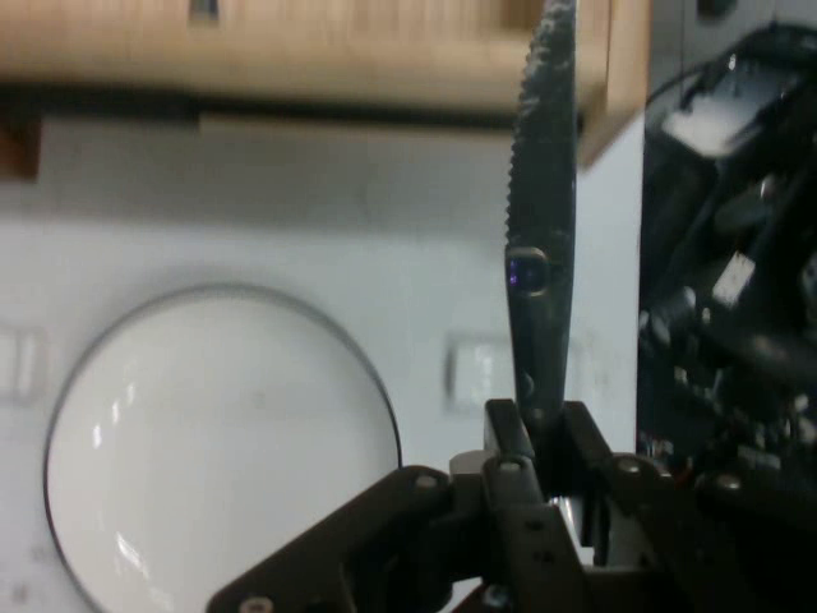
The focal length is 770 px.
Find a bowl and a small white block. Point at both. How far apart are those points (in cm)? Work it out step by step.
Bowl: at (216, 447), depth ≈ 41.5 cm
Small white block: at (475, 372), depth ≈ 40.8 cm
Offset across the image ≈ 14.4 cm
Depth offset = 41.5 - 40.8 = 0.7 cm
Distance = √(offset across the image² + depth offset²) = √(14.4² + 0.7²) = 14.4 cm
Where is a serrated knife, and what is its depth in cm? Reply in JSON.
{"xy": [543, 216], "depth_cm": 17.5}
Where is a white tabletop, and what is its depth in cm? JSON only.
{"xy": [319, 206], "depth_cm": 43.4}
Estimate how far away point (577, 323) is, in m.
0.428
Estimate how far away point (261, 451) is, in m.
0.416
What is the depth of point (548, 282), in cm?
17.4
